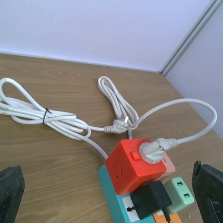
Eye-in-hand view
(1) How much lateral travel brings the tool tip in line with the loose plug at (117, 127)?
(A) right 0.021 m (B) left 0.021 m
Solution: A
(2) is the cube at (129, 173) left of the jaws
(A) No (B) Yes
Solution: A
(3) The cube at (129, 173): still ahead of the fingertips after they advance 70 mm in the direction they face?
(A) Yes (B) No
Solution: A
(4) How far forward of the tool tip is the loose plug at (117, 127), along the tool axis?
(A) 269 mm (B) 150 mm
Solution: A
